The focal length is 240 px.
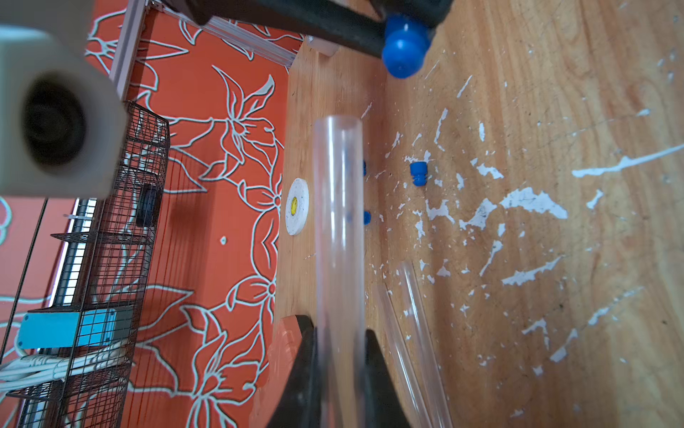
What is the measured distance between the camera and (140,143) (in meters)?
0.56

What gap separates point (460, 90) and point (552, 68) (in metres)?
0.07

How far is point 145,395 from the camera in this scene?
0.49 meters

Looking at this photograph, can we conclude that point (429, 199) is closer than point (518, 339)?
No

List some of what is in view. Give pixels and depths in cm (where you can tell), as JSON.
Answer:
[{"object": "held test tube", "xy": [338, 222]}, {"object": "loose stopper", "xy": [418, 173], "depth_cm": 23.2}]

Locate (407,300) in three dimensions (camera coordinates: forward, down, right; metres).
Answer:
(0.239, 0.087, 0.061)

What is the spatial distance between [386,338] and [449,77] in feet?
0.84

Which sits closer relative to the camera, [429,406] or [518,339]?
[518,339]

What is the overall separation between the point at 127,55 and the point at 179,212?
367 millimetres

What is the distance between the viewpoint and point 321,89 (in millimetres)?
513

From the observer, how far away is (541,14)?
16.5cm

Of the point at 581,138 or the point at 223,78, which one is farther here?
the point at 223,78

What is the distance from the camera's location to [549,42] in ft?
0.53

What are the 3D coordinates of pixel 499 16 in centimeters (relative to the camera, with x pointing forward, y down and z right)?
(19.2, -14.3, 12.3)

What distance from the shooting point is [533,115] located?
6.43 inches

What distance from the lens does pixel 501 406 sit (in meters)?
0.16

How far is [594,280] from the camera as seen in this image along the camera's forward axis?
0.13 m

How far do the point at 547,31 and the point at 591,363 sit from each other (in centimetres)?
19.2
